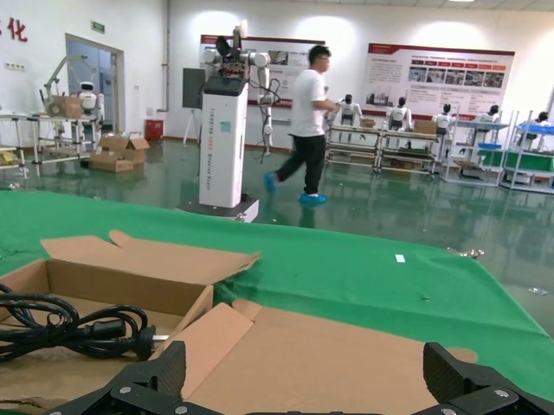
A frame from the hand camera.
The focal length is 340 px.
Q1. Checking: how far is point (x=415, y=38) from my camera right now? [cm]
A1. 576.4 centimeters

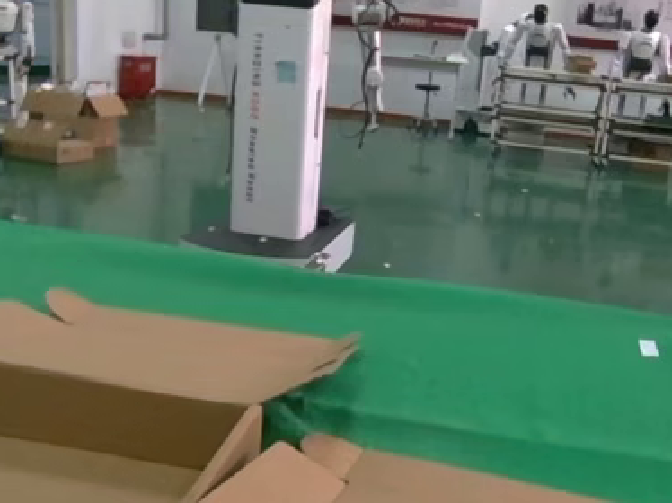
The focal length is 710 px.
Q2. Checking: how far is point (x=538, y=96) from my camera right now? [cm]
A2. 591.2 centimeters

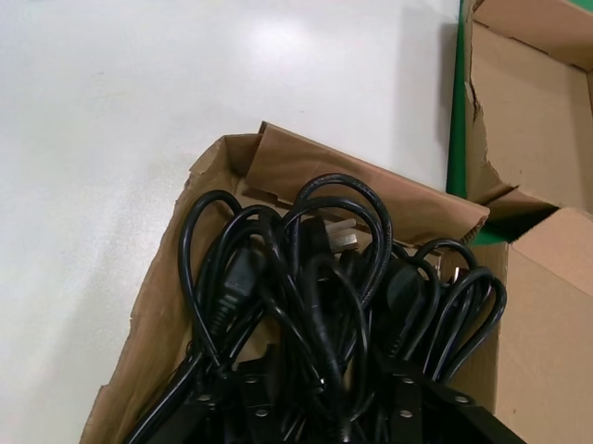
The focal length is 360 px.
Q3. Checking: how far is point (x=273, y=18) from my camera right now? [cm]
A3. 33.5 centimeters

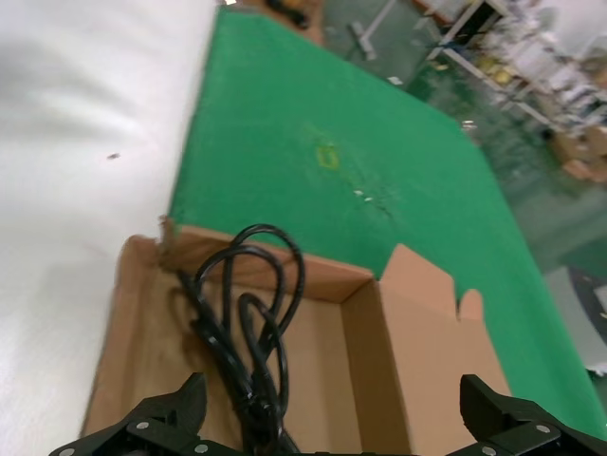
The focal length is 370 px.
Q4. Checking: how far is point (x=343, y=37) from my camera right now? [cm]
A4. 307.1 centimeters

